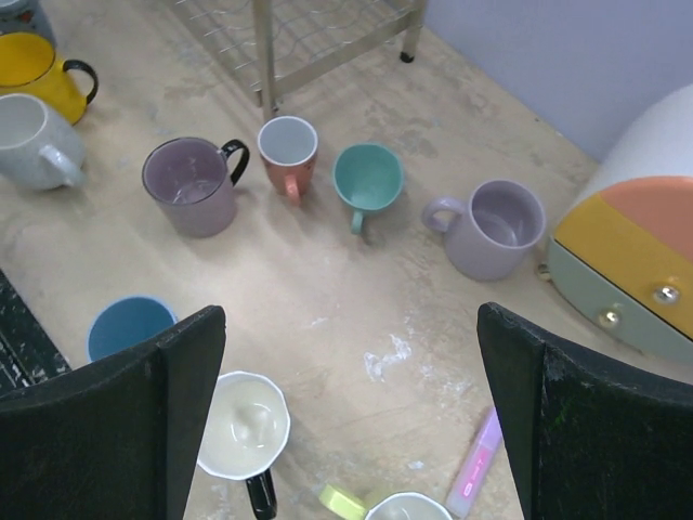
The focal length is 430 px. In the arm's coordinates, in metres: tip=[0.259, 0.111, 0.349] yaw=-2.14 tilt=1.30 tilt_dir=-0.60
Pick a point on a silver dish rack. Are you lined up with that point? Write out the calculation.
Silver dish rack: pixel (258, 37)
Spot straight below the gripper: (329, 405)
Error right in the image ≈ -0.084 m
Error up in the image ≈ 0.354 m
Image right, in the arm's axes = (cos(yaw), sin(yaw)) = (cos(-2.14), sin(-2.14)) = (-0.539, -0.842)
Image up, in the arm's axes = (-sin(yaw), cos(yaw)) = (0.842, -0.539)
Move = error right * image right + error up * image up = -0.084 * (-0.539, -0.842) + 0.354 * (0.842, -0.539) = (0.343, -0.120) m
Goal = tip + move = (0.259, 0.111) + (0.343, -0.120) = (0.602, -0.009) m
Distance to move = sqrt(0.343^2 + (-0.120)^2) = 0.363 m
Lined up (within 0.02 m)? 0.363 >= 0.02, so no
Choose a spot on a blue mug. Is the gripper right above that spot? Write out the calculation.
Blue mug: pixel (133, 319)
Spot straight below the gripper: (329, 405)
Error right in the image ≈ -0.193 m
Error up in the image ≈ 0.071 m
Image right, in the arm's axes = (cos(yaw), sin(yaw)) = (cos(-2.14), sin(-2.14)) = (-0.539, -0.842)
Image up, in the arm's axes = (-sin(yaw), cos(yaw)) = (0.842, -0.539)
Move = error right * image right + error up * image up = -0.193 * (-0.539, -0.842) + 0.071 * (0.842, -0.539) = (0.164, 0.124) m
Goal = tip + move = (0.259, 0.111) + (0.164, 0.124) = (0.423, 0.235) m
Distance to move = sqrt(0.164^2 + 0.124^2) = 0.206 m
Lined up (within 0.02 m)? 0.206 >= 0.02, so no
